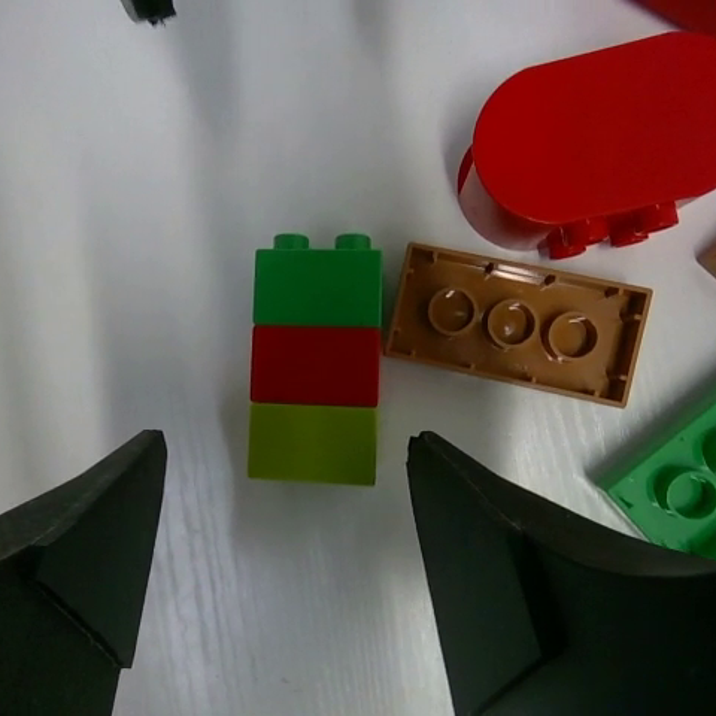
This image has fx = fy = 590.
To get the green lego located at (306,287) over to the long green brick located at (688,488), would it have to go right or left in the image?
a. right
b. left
a.
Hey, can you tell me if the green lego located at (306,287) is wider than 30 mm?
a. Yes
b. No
b.
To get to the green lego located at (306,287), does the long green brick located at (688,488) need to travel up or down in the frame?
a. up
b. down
a.
